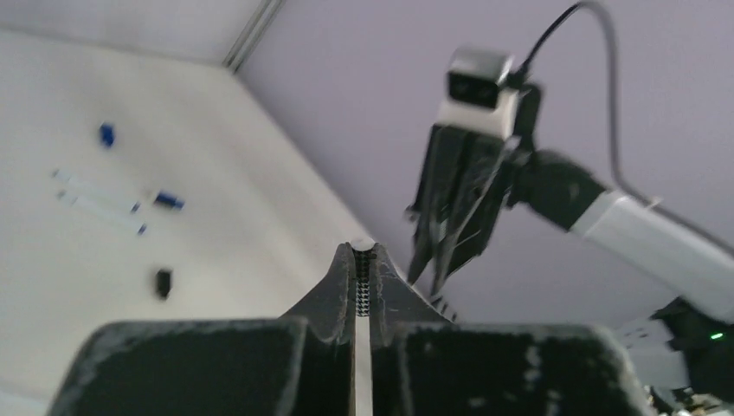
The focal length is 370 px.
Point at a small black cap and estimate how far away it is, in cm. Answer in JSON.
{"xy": [163, 282], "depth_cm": 39.5}
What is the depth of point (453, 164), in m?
0.285
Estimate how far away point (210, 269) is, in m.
0.457
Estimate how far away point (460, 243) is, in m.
0.297
